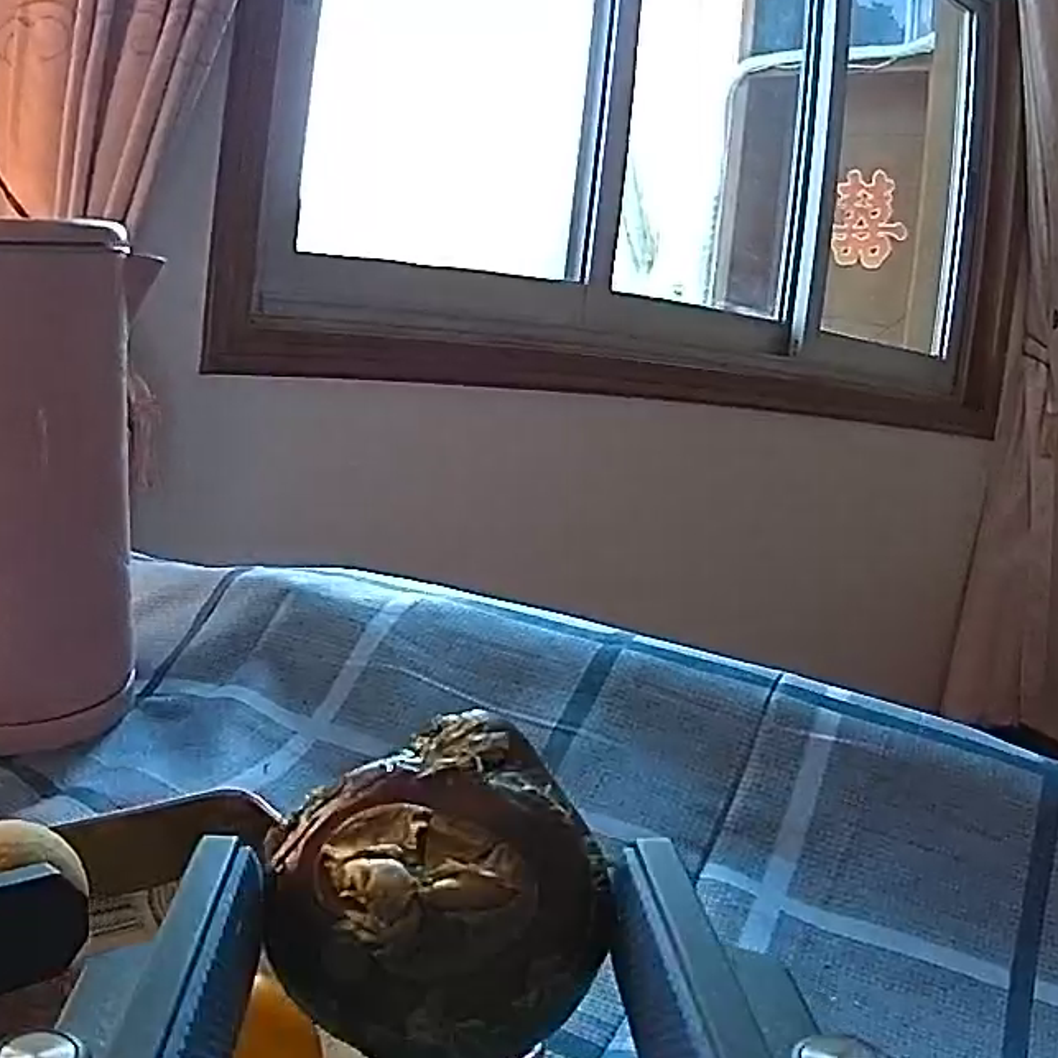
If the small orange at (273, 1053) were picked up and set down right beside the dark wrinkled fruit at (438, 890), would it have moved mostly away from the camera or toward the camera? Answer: toward the camera
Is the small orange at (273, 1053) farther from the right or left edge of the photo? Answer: right
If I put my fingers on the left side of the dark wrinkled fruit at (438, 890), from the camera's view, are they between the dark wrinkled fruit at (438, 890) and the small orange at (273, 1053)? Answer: yes
